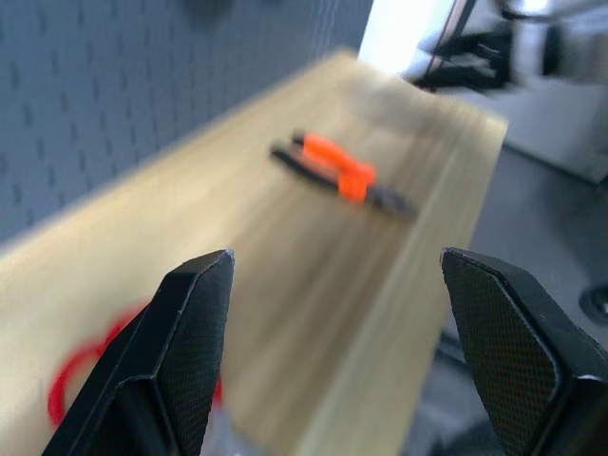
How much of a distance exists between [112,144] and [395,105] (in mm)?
359

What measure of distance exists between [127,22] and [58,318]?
215 mm

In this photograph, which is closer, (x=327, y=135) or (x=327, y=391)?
(x=327, y=391)

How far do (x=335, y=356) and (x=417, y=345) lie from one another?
63mm

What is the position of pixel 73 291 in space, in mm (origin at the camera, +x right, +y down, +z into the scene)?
(-156, 41, 251)

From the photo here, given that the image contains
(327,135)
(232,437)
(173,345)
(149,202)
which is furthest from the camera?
(327,135)

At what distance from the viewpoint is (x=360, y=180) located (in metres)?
0.364

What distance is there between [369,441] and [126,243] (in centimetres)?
21.6

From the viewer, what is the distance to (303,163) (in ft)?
1.217

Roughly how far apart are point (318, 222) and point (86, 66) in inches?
8.32

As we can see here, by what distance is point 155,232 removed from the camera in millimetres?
293

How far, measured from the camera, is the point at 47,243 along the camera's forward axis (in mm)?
270

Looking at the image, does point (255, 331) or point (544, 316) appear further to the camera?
point (255, 331)

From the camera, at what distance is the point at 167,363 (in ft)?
0.205

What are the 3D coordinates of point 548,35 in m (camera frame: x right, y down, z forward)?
(0.233, -0.187, 0.352)

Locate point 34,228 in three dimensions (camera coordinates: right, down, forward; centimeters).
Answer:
(-20.3, -0.2, 27.8)

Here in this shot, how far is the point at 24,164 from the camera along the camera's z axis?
261mm

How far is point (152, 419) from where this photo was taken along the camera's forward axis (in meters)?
0.061

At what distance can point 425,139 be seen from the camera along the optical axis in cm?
46.1

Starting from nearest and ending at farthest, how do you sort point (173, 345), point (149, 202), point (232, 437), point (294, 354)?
point (173, 345)
point (232, 437)
point (294, 354)
point (149, 202)

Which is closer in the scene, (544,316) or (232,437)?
(544,316)

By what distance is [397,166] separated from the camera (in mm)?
410

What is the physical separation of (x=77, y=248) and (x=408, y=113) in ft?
1.370
